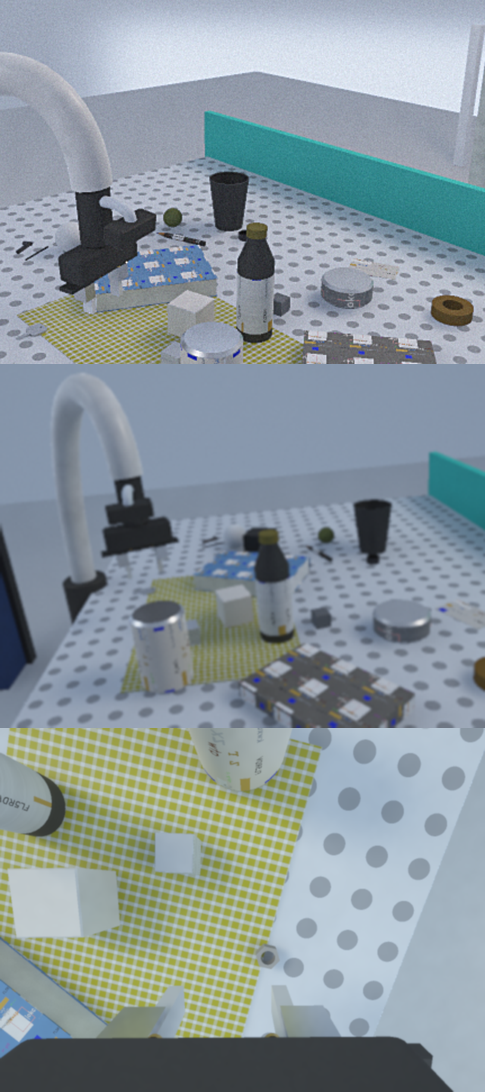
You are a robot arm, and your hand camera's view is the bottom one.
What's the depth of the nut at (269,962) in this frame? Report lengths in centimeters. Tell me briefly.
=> The z-distance from the camera to the nut at (269,962) is 21.1 centimeters.
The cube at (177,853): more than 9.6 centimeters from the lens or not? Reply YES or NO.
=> YES
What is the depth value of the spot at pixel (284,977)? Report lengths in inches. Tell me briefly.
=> Seen from the camera, the spot at pixel (284,977) lies at a depth of 8.7 inches.
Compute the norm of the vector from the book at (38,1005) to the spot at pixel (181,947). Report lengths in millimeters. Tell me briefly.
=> The distance of the book at (38,1005) from the spot at pixel (181,947) is about 128 millimeters.
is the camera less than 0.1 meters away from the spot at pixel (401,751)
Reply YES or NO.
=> NO
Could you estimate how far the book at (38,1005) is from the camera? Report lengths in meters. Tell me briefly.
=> The estimated depth of the book at (38,1005) from the camera is 0.197 meters.
